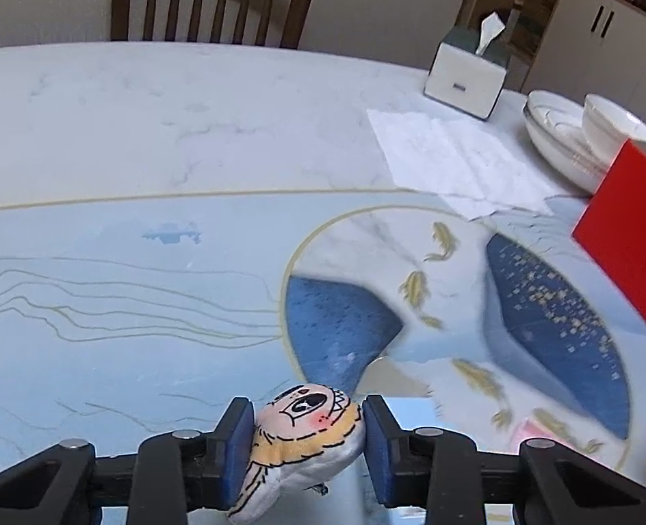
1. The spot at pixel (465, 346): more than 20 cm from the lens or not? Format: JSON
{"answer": true}
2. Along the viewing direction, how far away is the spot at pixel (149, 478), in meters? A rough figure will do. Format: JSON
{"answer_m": 0.08}
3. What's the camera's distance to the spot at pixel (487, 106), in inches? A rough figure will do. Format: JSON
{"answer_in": 23}
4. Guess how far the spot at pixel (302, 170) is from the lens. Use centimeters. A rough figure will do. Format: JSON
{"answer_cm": 40}
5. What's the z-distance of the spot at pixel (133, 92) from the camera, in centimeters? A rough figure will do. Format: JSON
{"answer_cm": 43}
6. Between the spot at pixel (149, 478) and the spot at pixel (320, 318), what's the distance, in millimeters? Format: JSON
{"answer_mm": 209}
